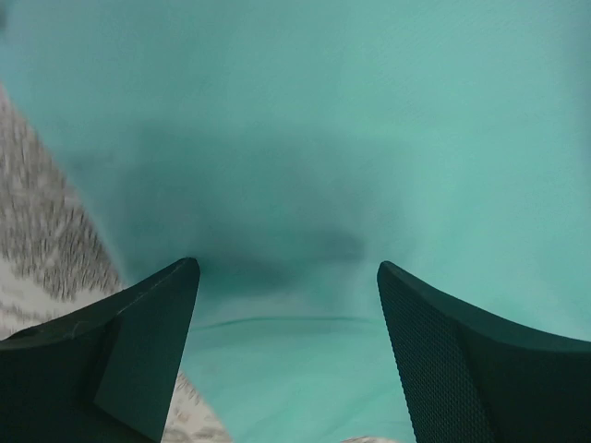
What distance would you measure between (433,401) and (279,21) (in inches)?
5.00

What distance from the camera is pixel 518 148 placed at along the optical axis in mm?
153

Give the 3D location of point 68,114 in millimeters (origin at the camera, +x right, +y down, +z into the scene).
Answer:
(-83, -41, 135)

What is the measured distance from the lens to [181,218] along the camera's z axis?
158 mm

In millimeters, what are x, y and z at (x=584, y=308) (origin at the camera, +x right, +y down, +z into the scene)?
(166, 47, 201)

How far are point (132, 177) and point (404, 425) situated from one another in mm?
227

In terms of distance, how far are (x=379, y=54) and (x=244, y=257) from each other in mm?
102

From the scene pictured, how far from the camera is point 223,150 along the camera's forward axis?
0.477ft

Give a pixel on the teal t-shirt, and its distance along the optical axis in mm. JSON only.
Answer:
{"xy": [323, 111], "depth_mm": 141}

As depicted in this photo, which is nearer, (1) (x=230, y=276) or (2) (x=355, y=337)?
(1) (x=230, y=276)

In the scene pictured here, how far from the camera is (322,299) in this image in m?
0.184

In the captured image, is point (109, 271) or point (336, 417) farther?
point (336, 417)

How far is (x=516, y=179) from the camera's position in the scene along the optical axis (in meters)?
0.160

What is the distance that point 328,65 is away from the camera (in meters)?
0.133

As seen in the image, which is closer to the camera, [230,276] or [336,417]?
[230,276]

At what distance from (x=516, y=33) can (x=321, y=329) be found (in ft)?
0.512

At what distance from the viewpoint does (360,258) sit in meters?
0.174

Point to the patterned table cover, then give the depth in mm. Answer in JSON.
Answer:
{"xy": [37, 240], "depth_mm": 158}

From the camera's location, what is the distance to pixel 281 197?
15.6cm
